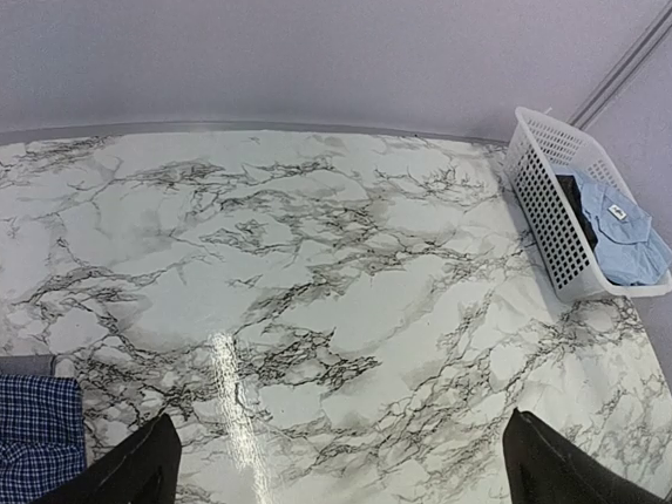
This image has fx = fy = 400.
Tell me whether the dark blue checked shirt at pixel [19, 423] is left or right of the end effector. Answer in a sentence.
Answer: I'd say left.
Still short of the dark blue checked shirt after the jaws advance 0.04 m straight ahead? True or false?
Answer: True
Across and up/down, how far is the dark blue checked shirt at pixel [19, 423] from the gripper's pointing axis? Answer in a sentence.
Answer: Shift 0.236 m to the left and 0.122 m down.
